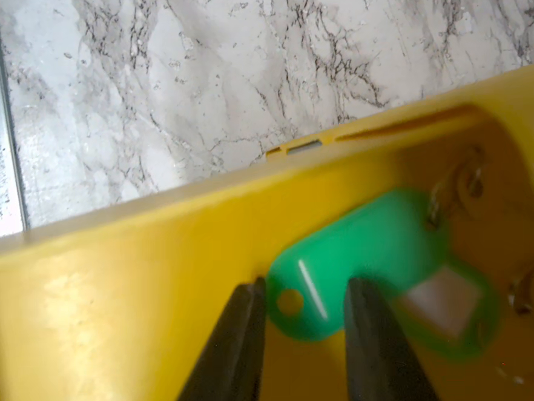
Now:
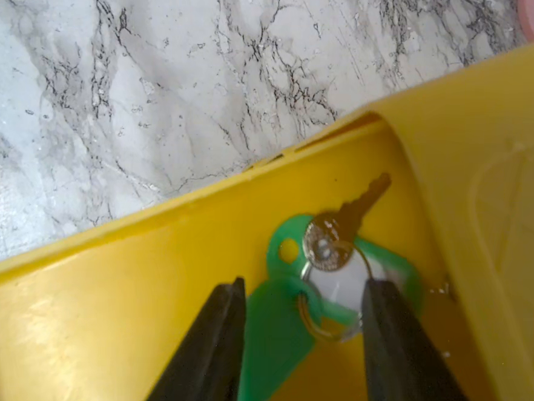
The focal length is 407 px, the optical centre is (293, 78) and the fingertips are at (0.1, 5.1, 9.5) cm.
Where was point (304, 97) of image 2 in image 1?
[345, 69]
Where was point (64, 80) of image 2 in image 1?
[104, 27]
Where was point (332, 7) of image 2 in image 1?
out of view
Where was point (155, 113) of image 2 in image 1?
[192, 70]
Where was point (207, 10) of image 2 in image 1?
out of view
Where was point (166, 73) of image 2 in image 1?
[206, 30]
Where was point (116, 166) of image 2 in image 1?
[150, 120]
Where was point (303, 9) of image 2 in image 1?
out of view
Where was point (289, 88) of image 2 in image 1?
[331, 58]
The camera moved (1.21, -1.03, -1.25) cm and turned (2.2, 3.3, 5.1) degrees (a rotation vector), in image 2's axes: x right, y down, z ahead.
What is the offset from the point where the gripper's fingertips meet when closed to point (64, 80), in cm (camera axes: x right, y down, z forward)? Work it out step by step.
Same point in image 1: (104, 27)
Lens distortion: small, but non-square pixels can throw off triangulation
Depth by eye ≈ 25.7 cm
Right of the camera = (x - centre x) · depth / focal length = (64 - 293) · 25.7 / 407 = -14.5 cm
Down from the camera = (y - centre y) · depth / focal length = (80 - 78) · 25.7 / 407 = 0.1 cm
From the fingertips = (right, down, depth) - fingertips = (-14.5, 0.1, 25.7) - (0.1, 5.1, 9.5) = (-14.6, -5.0, 16.2) cm
Would the fingertips close on that exact spot? no
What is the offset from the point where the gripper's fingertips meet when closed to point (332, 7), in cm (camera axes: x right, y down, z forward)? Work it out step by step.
Same point in image 1: out of view, so can't triangulate
Depth by eye ≈ 31.4 cm
Right of the camera ≈ 3.0 cm
Down from the camera ≈ -5.1 cm
From the fingertips = (right, down, depth) - fingertips = (3.0, -5.1, 31.4) - (0.1, 5.1, 9.5) = (2.9, -10.2, 21.9) cm
Would the fingertips close on that exact spot? no
